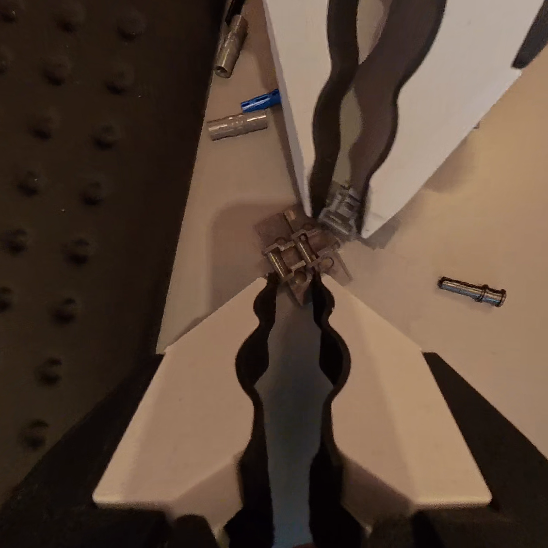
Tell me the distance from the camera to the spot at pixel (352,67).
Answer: around 119mm
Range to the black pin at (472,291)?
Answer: around 147mm
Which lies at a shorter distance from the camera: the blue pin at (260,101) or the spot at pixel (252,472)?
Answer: the spot at pixel (252,472)
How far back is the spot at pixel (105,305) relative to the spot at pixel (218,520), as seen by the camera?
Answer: around 74mm
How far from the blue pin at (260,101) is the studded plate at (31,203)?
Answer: around 96mm
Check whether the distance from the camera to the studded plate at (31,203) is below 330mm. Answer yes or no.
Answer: yes
